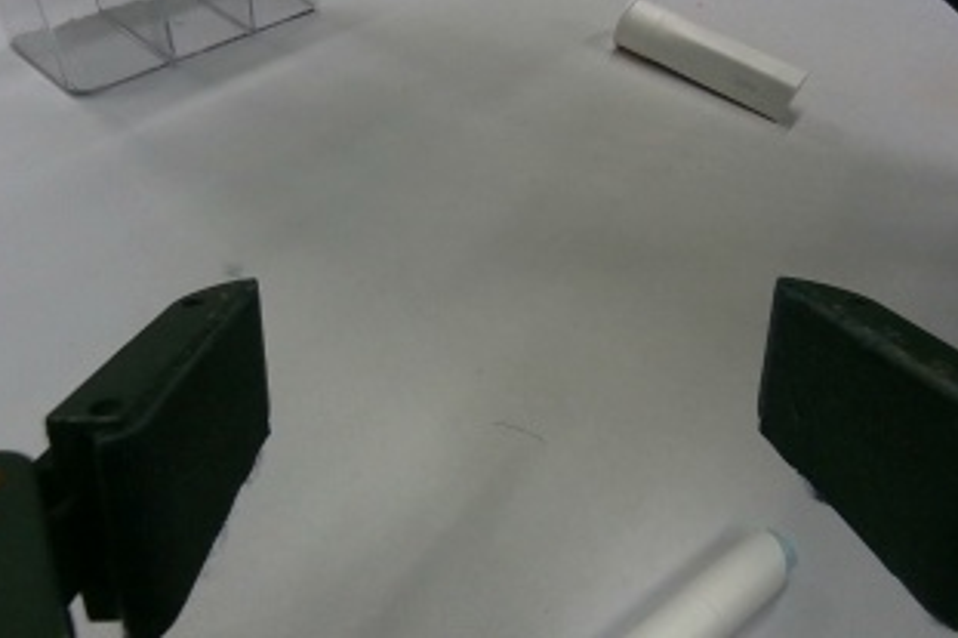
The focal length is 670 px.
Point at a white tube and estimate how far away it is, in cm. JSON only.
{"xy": [753, 78], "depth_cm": 30.3}
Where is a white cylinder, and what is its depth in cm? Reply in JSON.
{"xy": [719, 599], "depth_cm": 14.6}
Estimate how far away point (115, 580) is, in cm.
6.6
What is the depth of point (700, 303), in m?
0.223
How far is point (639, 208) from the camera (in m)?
0.254
